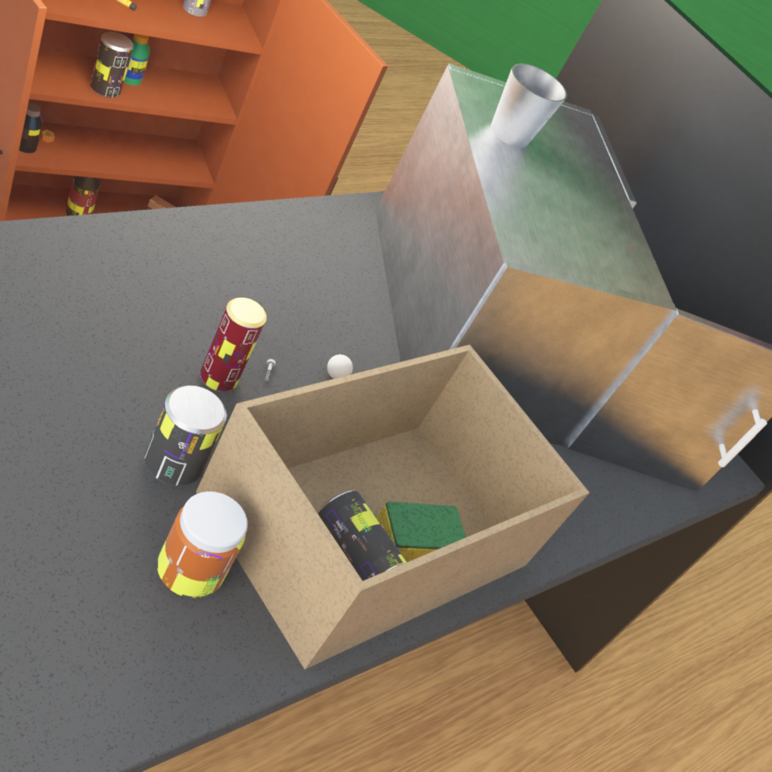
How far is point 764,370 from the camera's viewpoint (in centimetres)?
149.8

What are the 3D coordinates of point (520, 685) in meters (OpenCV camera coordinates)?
(0.272, 0.603, 2.116)

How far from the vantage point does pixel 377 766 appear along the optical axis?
187.1cm

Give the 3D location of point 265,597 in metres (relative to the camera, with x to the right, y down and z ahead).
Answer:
(-0.141, 0.246, 1.221)

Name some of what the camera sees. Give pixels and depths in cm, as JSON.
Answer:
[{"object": "jar", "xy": [202, 544], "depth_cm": 112.0}]

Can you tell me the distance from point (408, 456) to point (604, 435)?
0.328 metres

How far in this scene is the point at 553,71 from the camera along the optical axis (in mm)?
3813

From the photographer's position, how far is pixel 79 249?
58.94 inches

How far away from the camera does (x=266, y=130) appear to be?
2.307m

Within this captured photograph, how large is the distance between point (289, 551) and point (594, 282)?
1.825 ft

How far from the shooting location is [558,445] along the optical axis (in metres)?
1.630

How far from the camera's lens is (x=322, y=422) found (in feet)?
4.353

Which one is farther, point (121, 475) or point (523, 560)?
point (523, 560)

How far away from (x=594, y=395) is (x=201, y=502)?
0.658m

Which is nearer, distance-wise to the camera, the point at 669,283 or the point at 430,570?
the point at 430,570

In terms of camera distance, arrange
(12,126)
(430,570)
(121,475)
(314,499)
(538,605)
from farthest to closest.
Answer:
(538,605), (12,126), (314,499), (121,475), (430,570)

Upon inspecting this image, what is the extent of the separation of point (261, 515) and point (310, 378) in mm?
356

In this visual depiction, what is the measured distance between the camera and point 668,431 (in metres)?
1.593
